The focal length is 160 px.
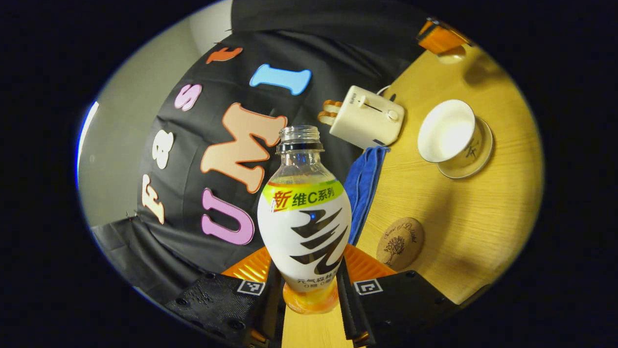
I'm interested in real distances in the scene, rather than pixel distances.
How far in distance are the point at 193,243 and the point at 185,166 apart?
0.504 meters

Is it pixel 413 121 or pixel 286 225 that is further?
pixel 413 121

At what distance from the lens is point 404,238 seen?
187 mm

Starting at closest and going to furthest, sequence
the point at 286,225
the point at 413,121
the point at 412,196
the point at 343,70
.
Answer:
the point at 286,225 < the point at 412,196 < the point at 413,121 < the point at 343,70

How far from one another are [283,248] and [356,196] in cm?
37.4

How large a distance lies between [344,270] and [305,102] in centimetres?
74.7

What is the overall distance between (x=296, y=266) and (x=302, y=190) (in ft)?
0.177

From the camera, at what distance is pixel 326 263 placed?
0.267ft

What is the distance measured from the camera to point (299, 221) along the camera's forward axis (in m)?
0.074

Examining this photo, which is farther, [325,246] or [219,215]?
[219,215]

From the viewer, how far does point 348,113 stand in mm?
371

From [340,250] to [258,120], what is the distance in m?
0.716

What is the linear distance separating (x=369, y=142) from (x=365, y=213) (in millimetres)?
250

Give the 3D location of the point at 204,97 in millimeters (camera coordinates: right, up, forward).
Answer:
(-602, 505, 652)

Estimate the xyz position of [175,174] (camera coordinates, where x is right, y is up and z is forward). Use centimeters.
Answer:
(-78.2, 0.5, 67.4)

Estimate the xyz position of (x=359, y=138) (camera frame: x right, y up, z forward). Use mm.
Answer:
(160, 126, 465)

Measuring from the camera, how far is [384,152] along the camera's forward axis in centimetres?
42.0

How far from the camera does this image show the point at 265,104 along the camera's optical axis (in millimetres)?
668

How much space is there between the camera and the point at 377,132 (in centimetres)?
38.5

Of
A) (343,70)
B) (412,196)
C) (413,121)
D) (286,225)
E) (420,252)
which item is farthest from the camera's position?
(343,70)

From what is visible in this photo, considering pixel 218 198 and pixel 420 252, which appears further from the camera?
pixel 218 198

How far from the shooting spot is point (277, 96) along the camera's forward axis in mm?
669

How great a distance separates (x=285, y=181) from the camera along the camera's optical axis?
83 mm
